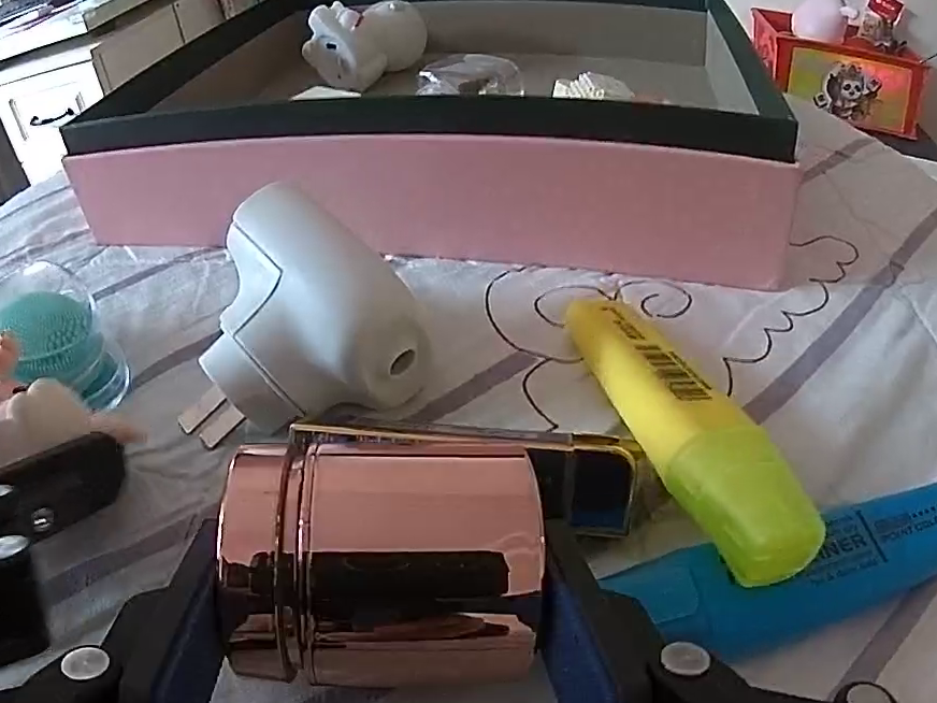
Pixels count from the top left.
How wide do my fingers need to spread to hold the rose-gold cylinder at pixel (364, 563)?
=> ~5.0 cm
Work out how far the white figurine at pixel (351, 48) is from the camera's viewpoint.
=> ~32.8 cm
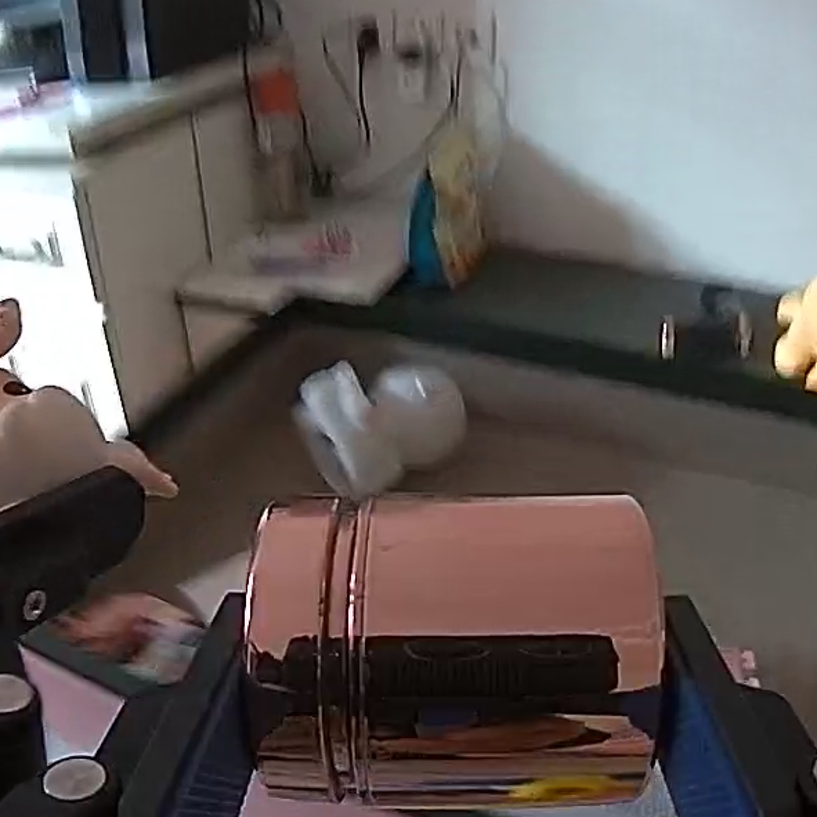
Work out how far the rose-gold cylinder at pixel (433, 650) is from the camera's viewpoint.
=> ~9.6 cm
